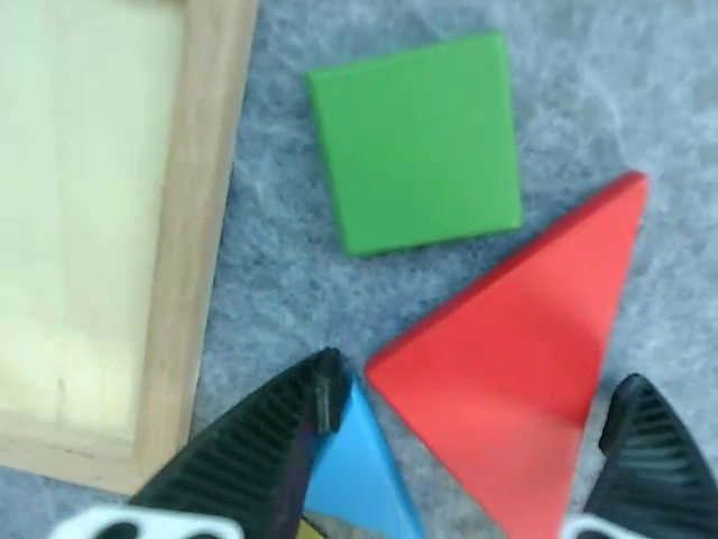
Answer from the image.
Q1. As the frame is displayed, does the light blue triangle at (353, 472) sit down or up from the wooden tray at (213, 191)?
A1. down

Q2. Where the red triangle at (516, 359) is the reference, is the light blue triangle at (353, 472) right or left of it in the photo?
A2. left

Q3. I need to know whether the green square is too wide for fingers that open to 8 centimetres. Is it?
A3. no

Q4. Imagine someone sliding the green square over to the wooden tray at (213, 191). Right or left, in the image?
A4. left

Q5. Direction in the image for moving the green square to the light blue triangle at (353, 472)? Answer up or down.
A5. down

